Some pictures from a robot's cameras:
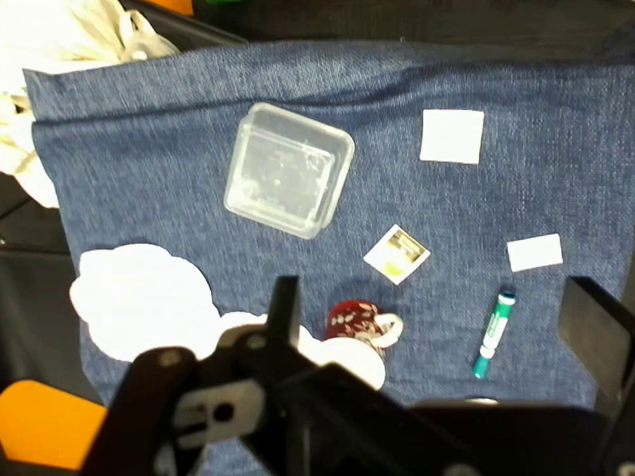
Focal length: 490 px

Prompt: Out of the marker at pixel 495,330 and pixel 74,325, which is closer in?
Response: the marker at pixel 495,330

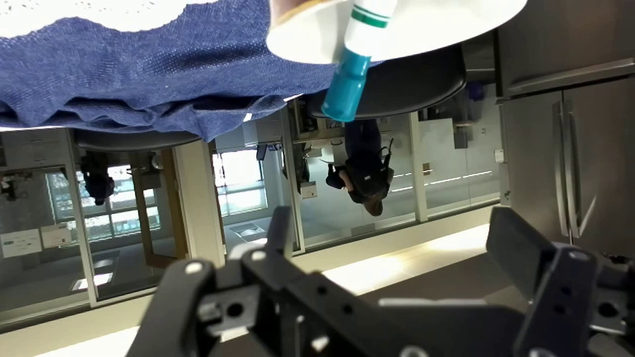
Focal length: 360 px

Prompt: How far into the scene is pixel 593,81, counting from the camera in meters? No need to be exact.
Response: ~2.29 m

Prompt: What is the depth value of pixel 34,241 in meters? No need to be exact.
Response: ~3.14 m

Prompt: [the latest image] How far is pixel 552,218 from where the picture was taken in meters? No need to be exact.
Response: ~2.78 m

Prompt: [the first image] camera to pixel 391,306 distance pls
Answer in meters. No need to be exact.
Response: ~0.65 m

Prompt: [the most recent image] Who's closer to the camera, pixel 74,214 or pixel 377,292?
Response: pixel 377,292

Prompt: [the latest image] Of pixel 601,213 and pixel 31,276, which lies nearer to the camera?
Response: pixel 601,213

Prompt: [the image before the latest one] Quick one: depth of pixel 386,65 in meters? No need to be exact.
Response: ~0.52 m

